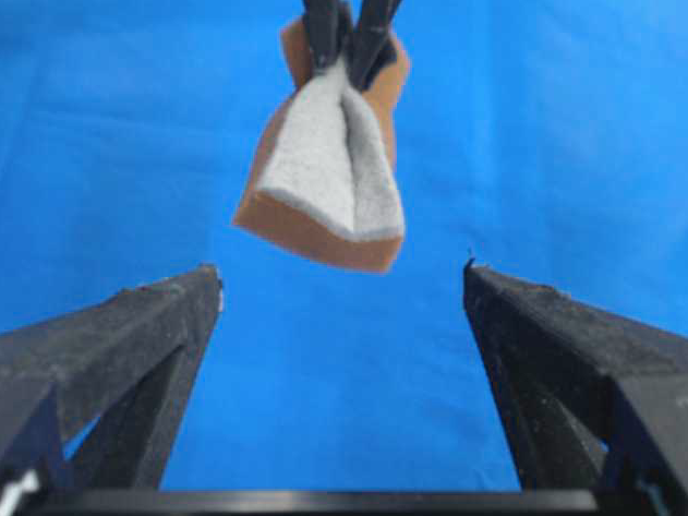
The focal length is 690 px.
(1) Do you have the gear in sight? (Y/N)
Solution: N
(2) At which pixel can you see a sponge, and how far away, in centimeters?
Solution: (324,162), 20.3 centimetres
